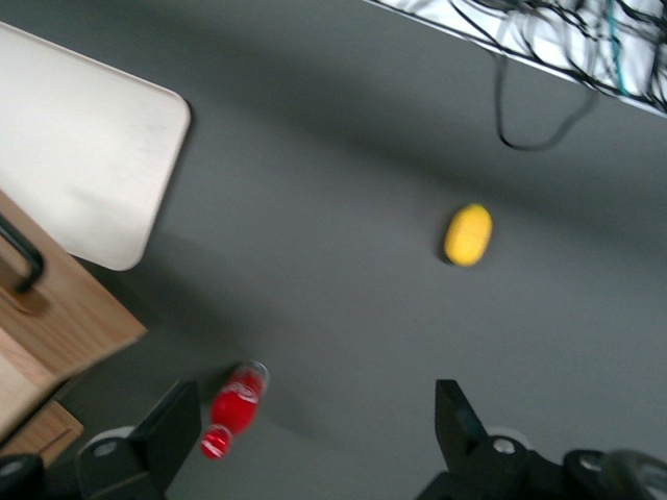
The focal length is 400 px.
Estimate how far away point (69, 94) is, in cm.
56.3
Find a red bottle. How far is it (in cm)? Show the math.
Position in the image: (235, 403)
Endpoints: (214, 400), (252, 419)
Span in pixels = sqrt((252 - 214)^2 + (419 - 400)^2) = 42 px
Actual span ≈ 5.3 cm
Depth = focal length * actual span / span in pixels = 400 * 5.3 / 42 = 50.5 cm
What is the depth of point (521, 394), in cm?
62.2
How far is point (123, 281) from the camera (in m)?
0.591
